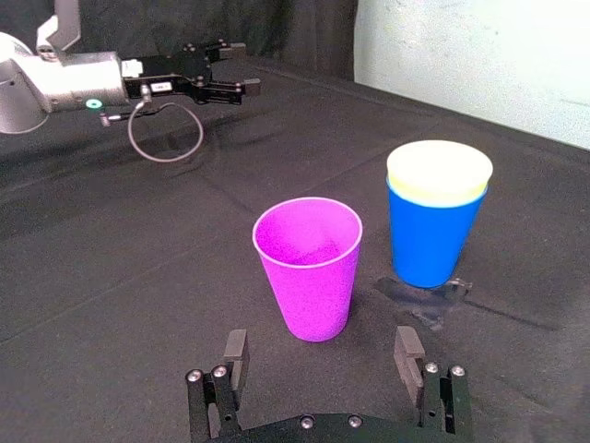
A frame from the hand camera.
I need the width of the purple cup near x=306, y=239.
5.4 centimetres

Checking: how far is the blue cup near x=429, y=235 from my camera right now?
23.3 centimetres

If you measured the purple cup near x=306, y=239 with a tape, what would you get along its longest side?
9.2 centimetres

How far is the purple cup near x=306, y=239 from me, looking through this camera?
25.2 centimetres

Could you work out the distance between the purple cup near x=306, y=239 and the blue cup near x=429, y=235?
8.1 centimetres

